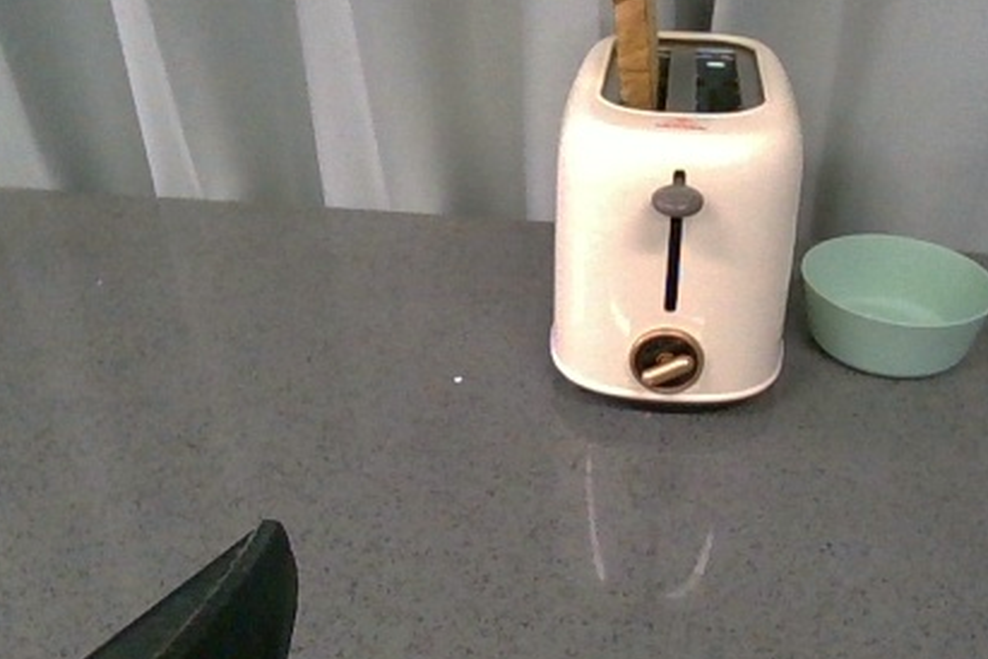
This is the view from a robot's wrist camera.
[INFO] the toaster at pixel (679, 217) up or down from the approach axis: down
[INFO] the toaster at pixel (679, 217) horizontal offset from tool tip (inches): right: 1.5
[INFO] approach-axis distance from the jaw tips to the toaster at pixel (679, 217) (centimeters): 35.2
